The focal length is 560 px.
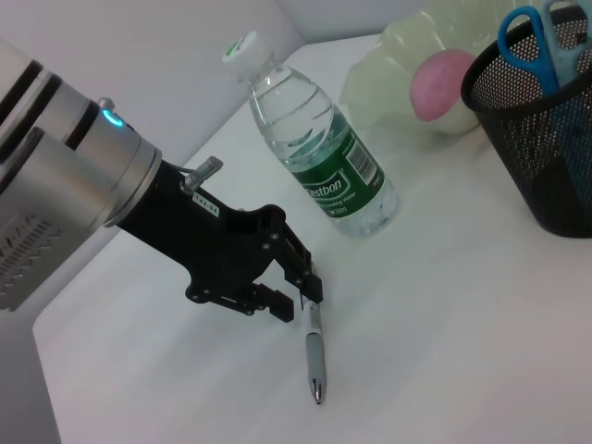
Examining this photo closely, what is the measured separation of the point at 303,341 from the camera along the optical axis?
1.363 feet

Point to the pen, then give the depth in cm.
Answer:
(314, 355), 38.9 cm

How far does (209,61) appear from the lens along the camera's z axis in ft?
2.851

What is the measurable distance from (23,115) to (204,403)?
0.259m

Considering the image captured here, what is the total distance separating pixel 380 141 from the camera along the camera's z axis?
55.1cm

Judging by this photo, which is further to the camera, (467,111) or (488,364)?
(467,111)

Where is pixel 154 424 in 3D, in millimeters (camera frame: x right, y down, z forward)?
(-119, 163, 458)

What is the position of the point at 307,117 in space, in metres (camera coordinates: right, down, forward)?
(0.004, -0.075, 0.400)

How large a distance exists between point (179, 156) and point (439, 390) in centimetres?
65.4

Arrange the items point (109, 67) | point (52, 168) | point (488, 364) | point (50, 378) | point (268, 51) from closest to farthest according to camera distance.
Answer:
point (52, 168) < point (488, 364) < point (268, 51) < point (50, 378) < point (109, 67)

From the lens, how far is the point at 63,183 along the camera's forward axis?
0.277m

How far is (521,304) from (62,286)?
2.290 ft

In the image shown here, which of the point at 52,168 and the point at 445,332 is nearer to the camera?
the point at 52,168

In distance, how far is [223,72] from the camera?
0.885m

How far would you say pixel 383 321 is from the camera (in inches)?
14.96

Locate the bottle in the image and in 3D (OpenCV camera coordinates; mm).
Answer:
[324,153], at (16, -51, 408)

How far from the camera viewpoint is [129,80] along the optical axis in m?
0.813

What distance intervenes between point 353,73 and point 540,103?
30.6 centimetres

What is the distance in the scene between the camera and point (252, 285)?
403 mm
